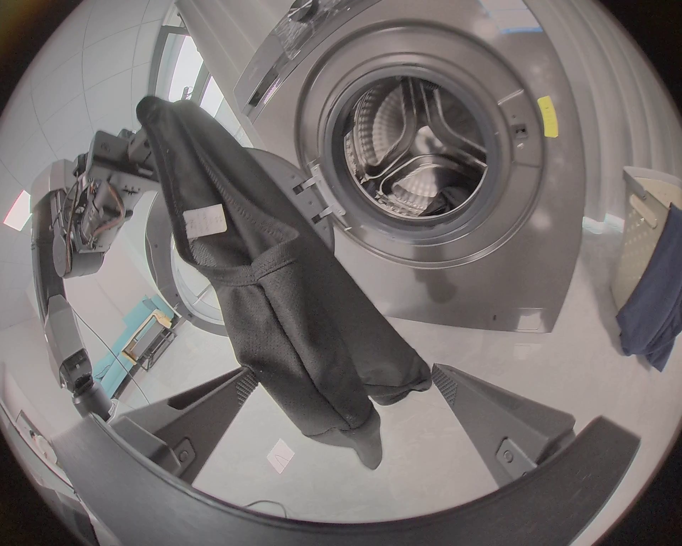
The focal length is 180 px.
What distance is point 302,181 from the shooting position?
1.198ft

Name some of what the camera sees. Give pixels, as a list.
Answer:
- cloth (298,305)

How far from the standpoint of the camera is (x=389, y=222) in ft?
1.35

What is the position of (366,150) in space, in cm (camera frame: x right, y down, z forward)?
(8.6, -42.5, 56.7)

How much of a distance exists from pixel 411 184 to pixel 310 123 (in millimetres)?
393

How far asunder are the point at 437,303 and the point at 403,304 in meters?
0.11

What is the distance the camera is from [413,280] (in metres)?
0.44

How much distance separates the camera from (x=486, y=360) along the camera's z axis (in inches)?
14.11

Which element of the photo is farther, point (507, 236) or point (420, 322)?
point (420, 322)

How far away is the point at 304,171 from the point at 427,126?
36.3 centimetres

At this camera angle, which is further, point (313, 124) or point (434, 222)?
point (434, 222)

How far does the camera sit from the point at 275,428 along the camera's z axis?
463 millimetres

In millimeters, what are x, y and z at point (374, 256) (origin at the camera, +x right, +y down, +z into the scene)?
(83, -40, 460)

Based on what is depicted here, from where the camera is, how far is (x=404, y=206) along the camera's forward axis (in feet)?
1.96

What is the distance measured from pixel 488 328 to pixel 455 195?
0.35 metres

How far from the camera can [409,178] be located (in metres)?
0.56

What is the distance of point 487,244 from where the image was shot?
280 mm

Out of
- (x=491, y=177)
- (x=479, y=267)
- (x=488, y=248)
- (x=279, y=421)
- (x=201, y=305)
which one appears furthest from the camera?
(x=279, y=421)
